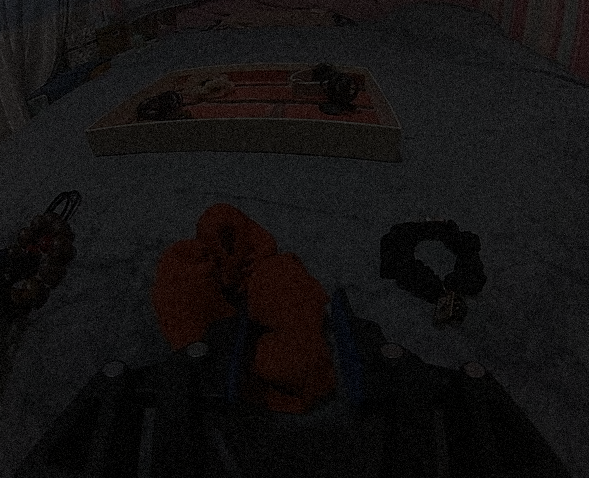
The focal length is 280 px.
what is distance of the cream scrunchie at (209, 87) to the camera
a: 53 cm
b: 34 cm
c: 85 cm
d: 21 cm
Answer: b
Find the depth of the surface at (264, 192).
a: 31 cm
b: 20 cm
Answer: b
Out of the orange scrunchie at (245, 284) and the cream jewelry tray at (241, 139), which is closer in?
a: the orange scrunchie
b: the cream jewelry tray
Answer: a
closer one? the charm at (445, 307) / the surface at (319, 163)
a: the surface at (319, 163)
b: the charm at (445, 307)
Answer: b
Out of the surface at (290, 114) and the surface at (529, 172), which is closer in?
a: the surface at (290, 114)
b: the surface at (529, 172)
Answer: b
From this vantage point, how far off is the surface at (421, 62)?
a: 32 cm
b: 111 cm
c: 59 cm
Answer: c
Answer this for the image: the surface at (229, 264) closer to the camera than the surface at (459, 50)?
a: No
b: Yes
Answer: b
